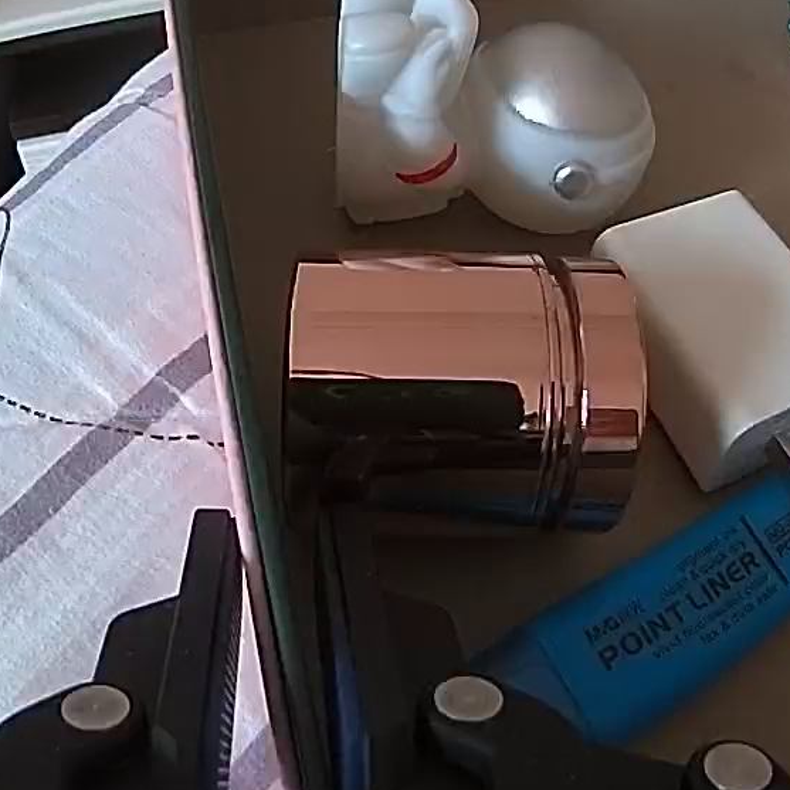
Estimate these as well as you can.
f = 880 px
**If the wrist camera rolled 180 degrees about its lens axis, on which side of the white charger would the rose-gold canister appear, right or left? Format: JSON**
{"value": "right"}

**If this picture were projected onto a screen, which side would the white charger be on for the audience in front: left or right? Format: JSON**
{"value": "right"}

